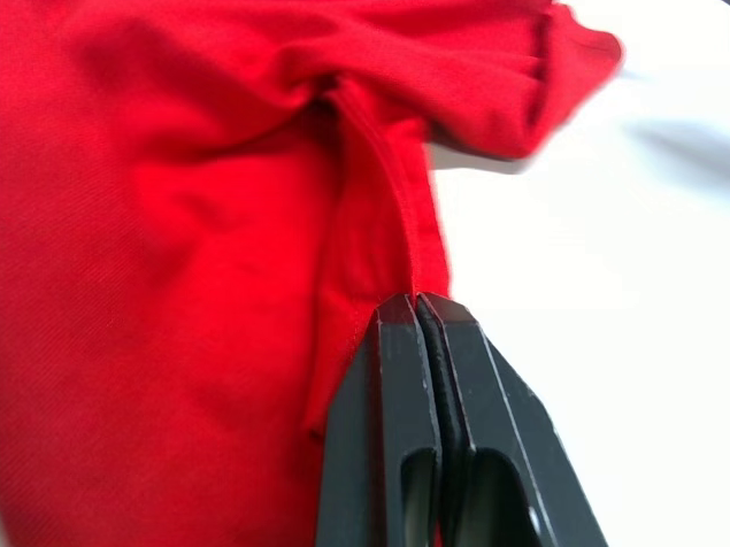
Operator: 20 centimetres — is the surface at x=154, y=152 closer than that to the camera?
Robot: Yes
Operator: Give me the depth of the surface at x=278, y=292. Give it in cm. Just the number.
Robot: 11.3
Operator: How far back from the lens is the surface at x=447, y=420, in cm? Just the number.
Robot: 6.2
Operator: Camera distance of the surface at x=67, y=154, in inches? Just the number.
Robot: 3.6
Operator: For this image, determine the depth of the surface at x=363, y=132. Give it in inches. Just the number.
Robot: 5.1
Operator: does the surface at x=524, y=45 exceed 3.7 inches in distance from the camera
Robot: Yes
